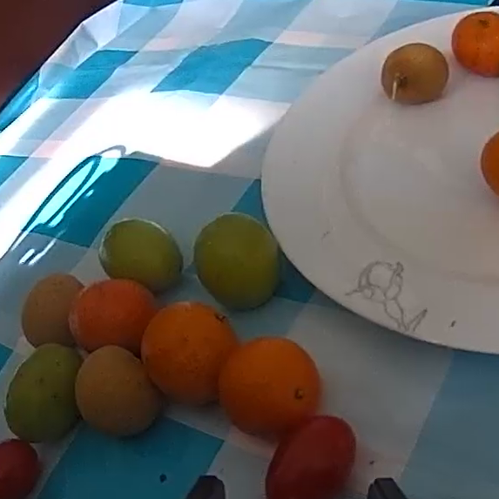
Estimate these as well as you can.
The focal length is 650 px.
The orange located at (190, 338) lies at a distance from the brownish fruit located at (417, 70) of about 0.150 meters.
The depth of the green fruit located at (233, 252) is 0.212 meters.
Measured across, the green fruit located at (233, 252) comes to 0.029 meters.
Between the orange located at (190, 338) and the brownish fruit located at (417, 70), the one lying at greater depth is the brownish fruit.
